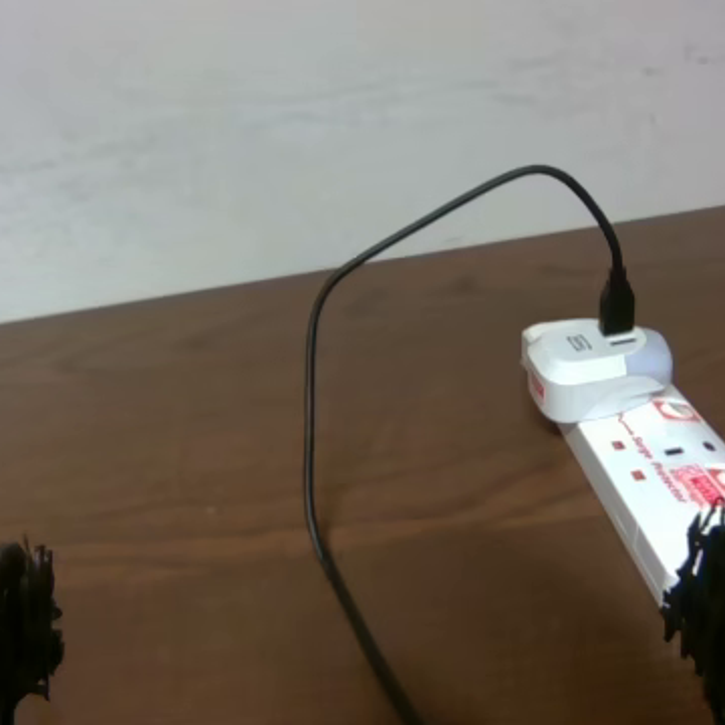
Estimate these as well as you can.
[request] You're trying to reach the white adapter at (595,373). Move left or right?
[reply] right
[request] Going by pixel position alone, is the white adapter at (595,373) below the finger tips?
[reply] no
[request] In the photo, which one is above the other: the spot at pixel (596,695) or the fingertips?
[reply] the fingertips
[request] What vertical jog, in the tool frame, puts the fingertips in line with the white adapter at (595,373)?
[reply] down: 7.7cm
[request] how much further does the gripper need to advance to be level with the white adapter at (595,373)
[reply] 23.6cm
